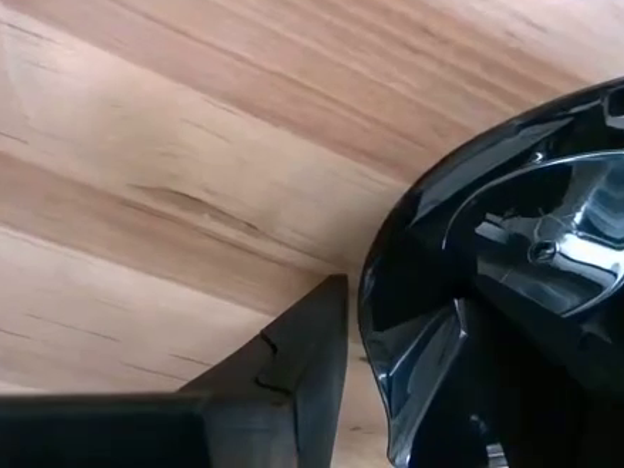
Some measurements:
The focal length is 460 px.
[request] What distance lies between the rounded black plate at 589,253 and the tips of the gripper, in m? Tell me briefly.
[reply] It's 0.039 m.
